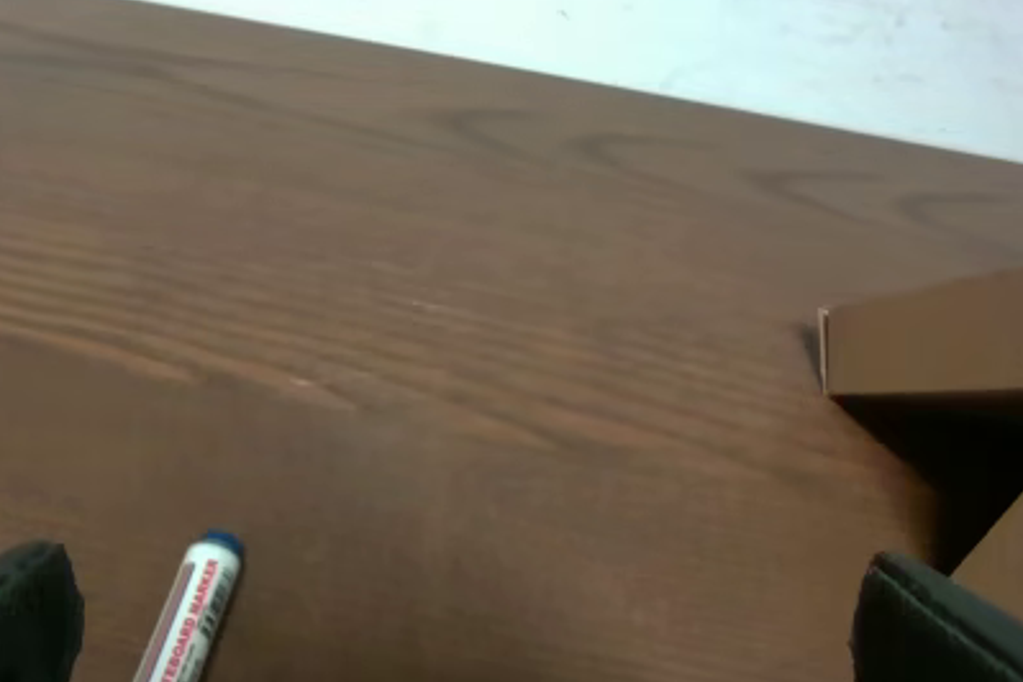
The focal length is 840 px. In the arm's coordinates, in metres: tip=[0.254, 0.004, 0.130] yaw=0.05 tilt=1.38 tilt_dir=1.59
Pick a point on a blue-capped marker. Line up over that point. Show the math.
Blue-capped marker: at (180, 655)
Going straight down, the gripper lands: below the image
Error right in the image ≈ -0.054 m
Error up in the image ≈ 0.060 m
Image right, in the arm's axes = (cos(yaw), sin(yaw)) = (cos(0.05), sin(0.05)) = (0.999, 0.050)
Image up, in the arm's axes = (-sin(yaw), cos(yaw)) = (-0.050, 0.999)
Move = error right × image right + error up × image up = -0.054 × (0.999, 0.050) + 0.060 × (-0.050, 0.999) = (-0.057, 0.057) m
Goal = tip + move = (0.254, 0.004) + (-0.057, 0.057) = (0.197, 0.061) m
Distance to move = √((-0.057)² + 0.057²) = 0.081 m
Already lined up (within 0.02 m)? 0.081 ≥ 0.02, so no
